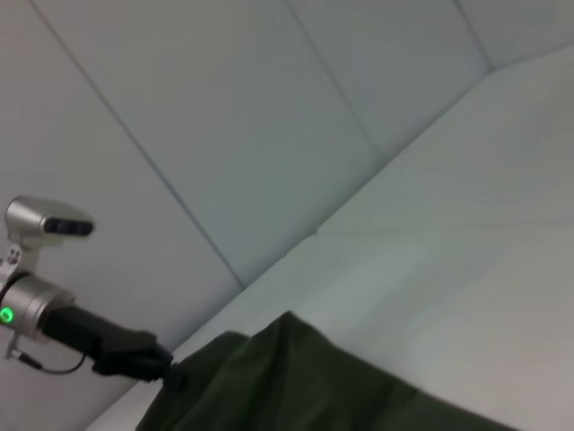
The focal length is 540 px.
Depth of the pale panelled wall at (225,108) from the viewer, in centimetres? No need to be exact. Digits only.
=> 96
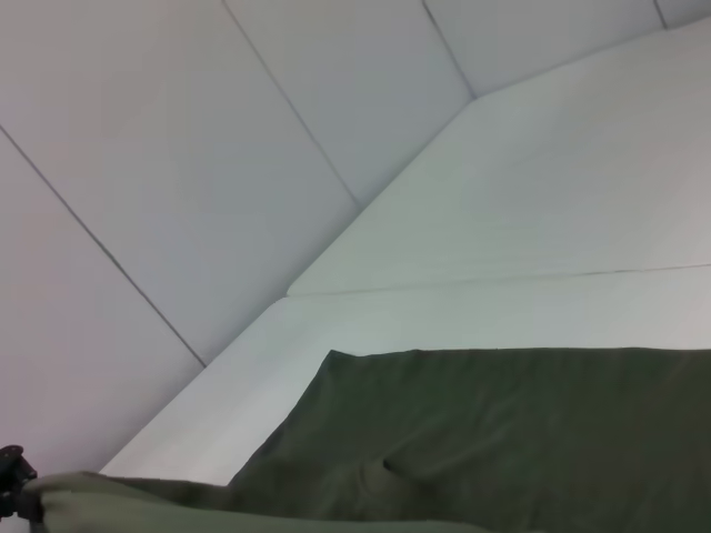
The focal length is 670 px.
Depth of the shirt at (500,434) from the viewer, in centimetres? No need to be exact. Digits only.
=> 50
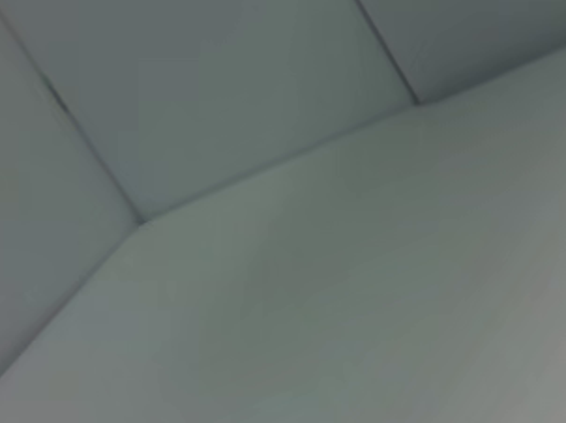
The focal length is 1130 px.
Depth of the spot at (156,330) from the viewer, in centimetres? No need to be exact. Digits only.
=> 102
